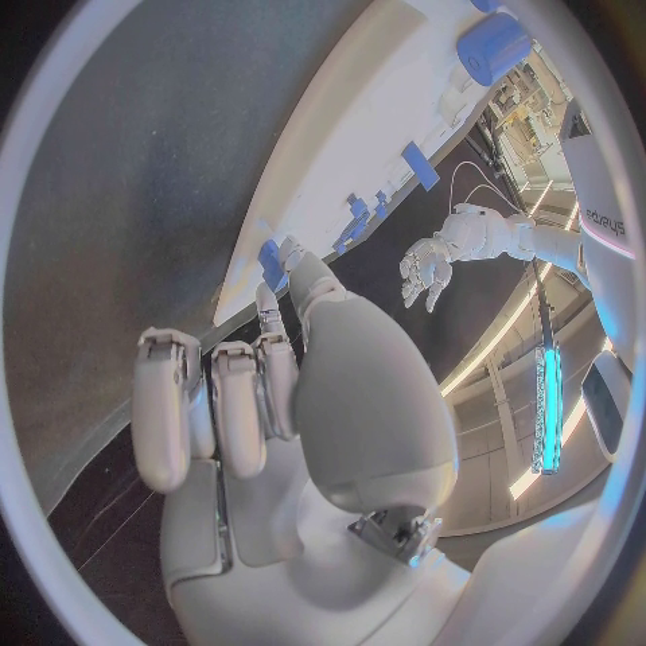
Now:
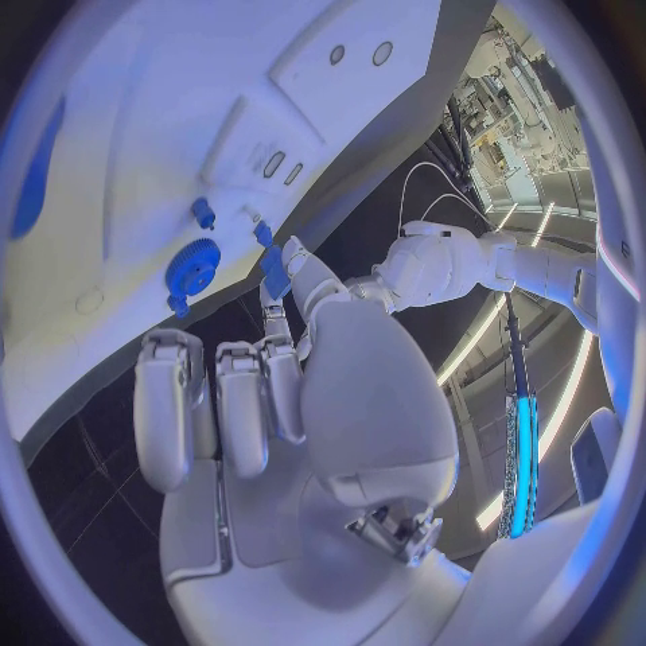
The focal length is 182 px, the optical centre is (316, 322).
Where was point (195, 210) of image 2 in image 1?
[375, 196]
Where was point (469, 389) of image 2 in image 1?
[506, 371]
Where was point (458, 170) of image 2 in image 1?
[490, 158]
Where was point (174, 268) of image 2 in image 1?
[353, 224]
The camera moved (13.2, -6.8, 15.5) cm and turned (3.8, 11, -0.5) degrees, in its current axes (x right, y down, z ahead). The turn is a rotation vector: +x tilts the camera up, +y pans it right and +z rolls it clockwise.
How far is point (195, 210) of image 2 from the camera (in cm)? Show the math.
Match in image 1: (375, 196)
Lens distortion: too large to triangulate
Estimated depth ≈ 10.8 cm
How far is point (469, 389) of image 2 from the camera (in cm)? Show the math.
Match in image 1: (506, 371)
Lens distortion: too large to triangulate
Estimated depth ≈ 233.7 cm
